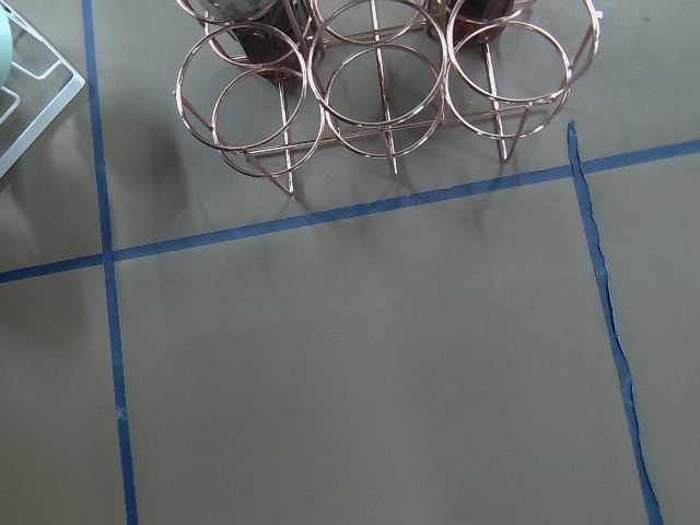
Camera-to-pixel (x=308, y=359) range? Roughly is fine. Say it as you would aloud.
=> Four hundred twelve millimetres.
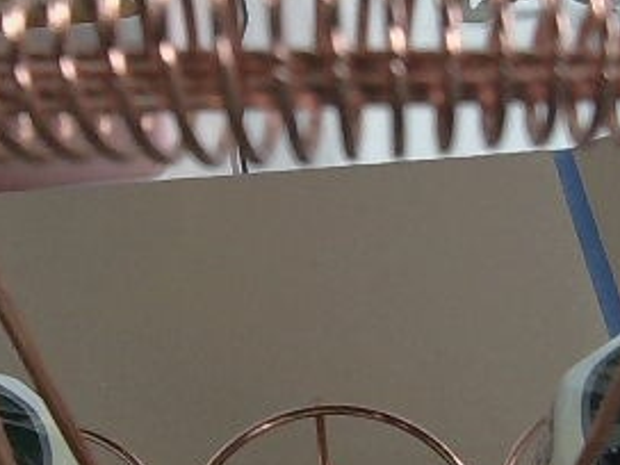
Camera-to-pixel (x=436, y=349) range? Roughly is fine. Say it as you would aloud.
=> Four hundred sixty-two millimetres.
